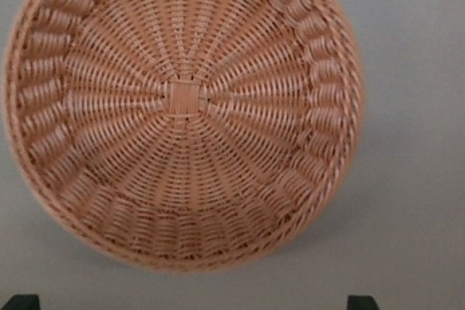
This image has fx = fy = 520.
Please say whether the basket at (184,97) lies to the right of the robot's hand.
no

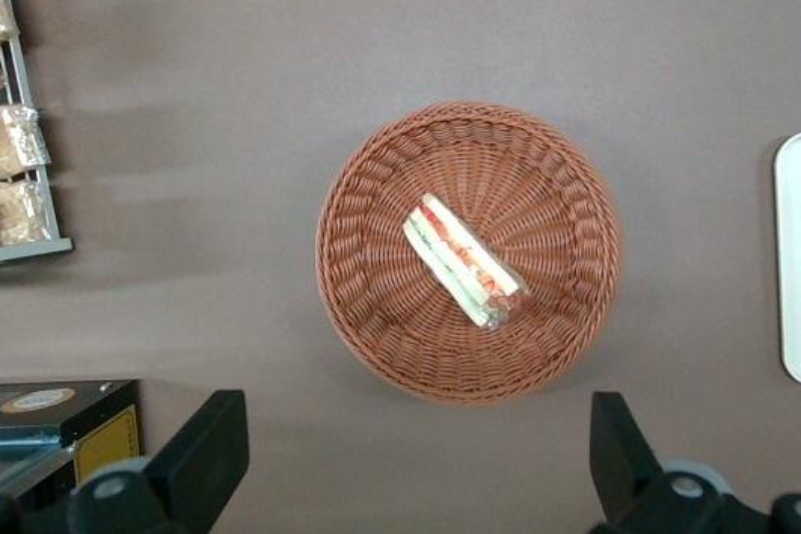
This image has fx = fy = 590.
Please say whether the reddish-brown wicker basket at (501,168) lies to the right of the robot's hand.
yes

